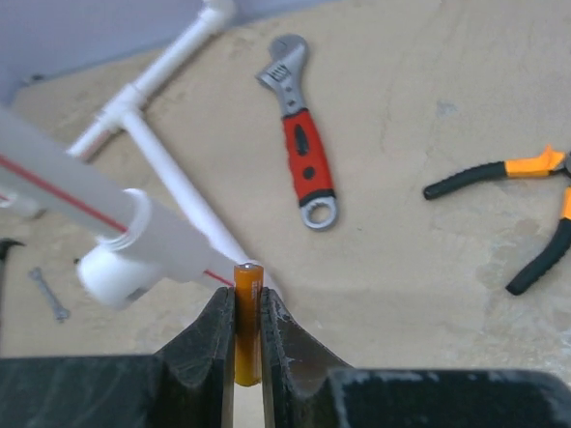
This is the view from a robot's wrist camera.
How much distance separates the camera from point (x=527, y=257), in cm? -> 29.6
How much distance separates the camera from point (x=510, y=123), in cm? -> 34.4
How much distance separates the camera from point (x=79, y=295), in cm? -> 45.7
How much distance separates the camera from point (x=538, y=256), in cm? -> 28.0
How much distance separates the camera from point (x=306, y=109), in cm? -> 42.4
